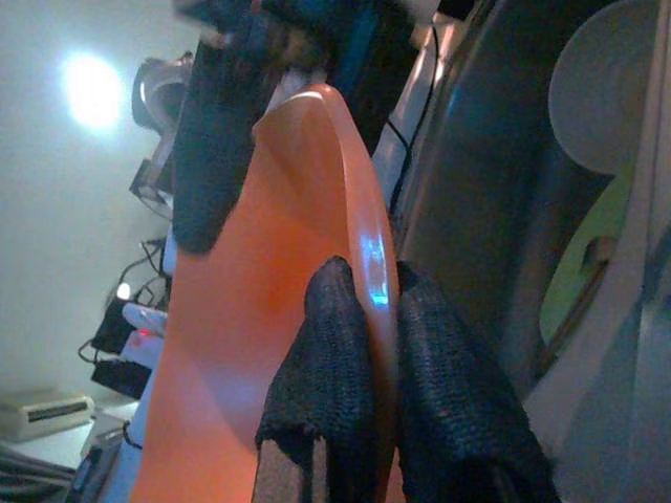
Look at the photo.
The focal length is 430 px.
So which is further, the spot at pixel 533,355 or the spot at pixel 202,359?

the spot at pixel 533,355

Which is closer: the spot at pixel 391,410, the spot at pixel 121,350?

the spot at pixel 391,410

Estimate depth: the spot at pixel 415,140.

64.5 cm

